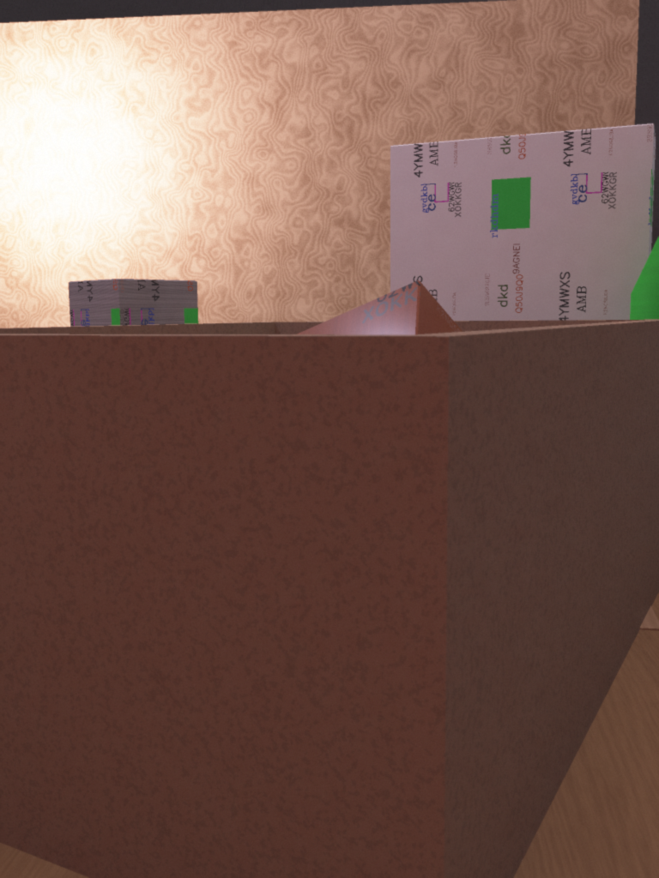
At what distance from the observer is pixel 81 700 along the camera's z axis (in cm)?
26.5

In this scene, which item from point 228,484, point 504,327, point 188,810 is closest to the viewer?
point 228,484

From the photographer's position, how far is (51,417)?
255 mm

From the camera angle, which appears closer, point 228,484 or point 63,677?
point 228,484

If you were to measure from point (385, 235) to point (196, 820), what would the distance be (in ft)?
3.032

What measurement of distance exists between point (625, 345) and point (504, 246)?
295mm

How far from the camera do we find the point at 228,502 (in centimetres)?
22.9

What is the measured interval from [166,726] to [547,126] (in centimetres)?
97.9

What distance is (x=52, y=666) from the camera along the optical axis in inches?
10.59

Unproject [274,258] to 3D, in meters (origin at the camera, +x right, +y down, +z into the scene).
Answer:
(-0.071, -0.231, 1.108)

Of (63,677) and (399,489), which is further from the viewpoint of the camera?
(63,677)

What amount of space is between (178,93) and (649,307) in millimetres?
742

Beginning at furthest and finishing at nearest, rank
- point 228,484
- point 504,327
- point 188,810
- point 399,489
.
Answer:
point 504,327
point 188,810
point 228,484
point 399,489

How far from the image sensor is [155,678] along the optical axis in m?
0.249

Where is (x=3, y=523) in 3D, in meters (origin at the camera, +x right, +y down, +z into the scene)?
(-0.102, 0.026, 0.271)

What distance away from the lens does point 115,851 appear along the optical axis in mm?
267

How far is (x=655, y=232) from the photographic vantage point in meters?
3.509

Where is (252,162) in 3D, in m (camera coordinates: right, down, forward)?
(-0.097, -0.349, 1.094)

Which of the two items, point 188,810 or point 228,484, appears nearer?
point 228,484

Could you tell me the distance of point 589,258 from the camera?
0.646 meters

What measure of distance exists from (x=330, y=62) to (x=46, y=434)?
93.7 cm

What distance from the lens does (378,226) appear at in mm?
1090

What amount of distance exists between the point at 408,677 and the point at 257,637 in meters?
0.043
